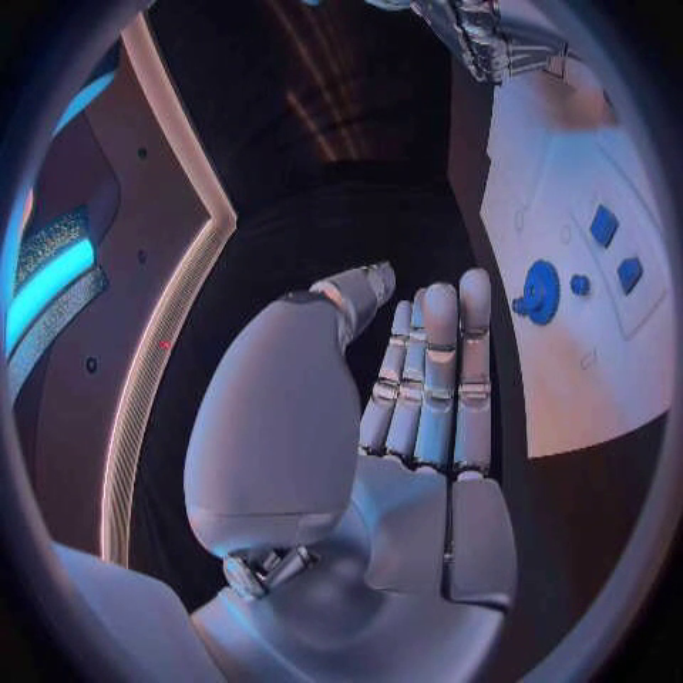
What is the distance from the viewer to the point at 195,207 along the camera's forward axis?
122.1 cm

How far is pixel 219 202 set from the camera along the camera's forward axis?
4.569ft

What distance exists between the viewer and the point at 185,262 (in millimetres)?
1117

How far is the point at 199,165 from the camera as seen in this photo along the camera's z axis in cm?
121.8

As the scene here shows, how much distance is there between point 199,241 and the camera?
1218mm

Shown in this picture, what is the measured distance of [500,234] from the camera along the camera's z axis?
0.264 metres

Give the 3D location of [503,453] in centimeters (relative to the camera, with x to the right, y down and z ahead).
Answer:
(27.4, 15.5, 24.8)

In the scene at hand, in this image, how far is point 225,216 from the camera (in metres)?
1.417

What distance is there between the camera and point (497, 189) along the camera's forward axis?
24.8 cm

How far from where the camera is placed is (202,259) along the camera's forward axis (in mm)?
1221
